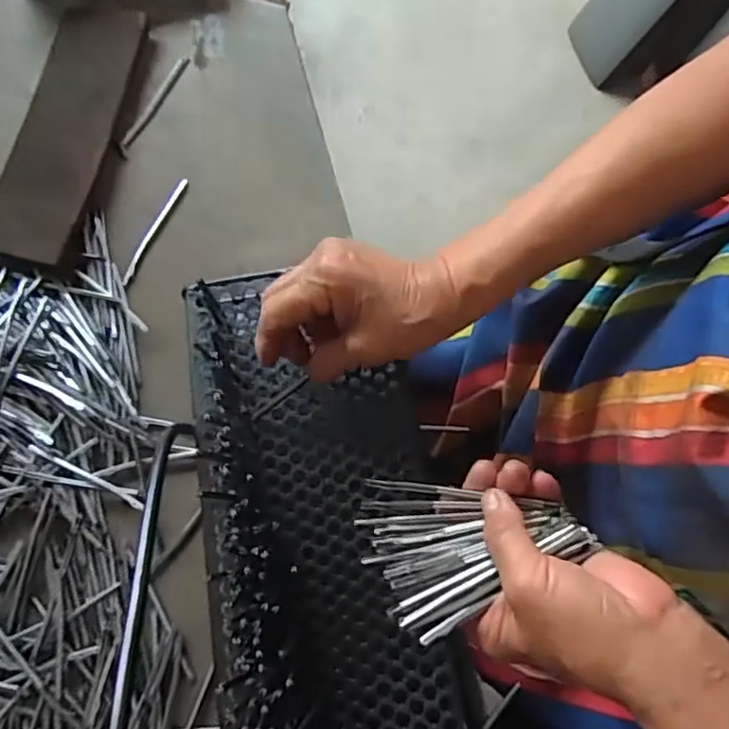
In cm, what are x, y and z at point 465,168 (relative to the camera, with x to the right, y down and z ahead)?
(18.3, -35.7, 113.9)

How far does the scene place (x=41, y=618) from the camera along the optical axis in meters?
0.463

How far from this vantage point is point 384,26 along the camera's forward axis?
120.9 centimetres

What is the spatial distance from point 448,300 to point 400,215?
2.651 feet

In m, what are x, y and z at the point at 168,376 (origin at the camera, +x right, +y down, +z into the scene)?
(-0.158, 0.010, 0.510)

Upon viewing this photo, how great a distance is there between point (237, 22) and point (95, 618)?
1.719 feet

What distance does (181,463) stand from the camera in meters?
0.497

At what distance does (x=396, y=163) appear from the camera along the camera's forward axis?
1138 millimetres

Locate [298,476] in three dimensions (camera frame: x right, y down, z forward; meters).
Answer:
(-0.043, 0.073, 0.411)

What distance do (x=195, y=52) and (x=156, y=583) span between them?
1.551 feet

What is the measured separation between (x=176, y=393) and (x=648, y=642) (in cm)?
37.1

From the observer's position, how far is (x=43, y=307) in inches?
20.25

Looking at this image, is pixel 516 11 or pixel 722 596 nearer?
pixel 722 596

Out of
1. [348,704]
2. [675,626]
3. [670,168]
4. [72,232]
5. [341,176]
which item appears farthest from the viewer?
[341,176]

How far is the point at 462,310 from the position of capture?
363mm

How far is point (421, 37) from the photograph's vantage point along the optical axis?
121.0 centimetres

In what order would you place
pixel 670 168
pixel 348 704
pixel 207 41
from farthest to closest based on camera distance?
pixel 207 41
pixel 348 704
pixel 670 168

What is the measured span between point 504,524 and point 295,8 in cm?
119.3

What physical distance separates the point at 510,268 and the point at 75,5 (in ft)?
1.713

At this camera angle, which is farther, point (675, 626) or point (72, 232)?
point (72, 232)

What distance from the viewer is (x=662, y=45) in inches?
42.97

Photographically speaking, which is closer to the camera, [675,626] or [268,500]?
[675,626]

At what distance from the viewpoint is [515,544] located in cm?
30.9
